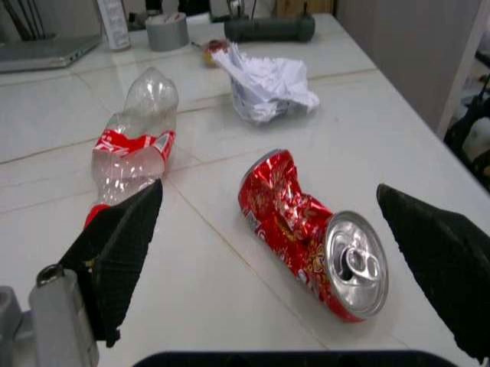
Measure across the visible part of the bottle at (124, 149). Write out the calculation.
Real size ≈ 8.3 cm
Edge pixels: (101, 136), (164, 172)
Apparent size = sqrt((164 - 101)^2 + (172 - 136)^2) = 73 px
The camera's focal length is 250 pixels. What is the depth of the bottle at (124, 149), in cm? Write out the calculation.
Depth = focal length * real size / apparent size = 250 * 8.3 / 73 = 28.4 cm
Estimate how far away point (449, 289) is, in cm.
7.9
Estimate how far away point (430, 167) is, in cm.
26.3
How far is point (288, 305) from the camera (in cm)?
18.2
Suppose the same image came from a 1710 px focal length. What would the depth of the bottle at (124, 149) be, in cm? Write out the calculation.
Depth = focal length * real size / apparent size = 1710 * 8.3 / 73 = 194.4 cm
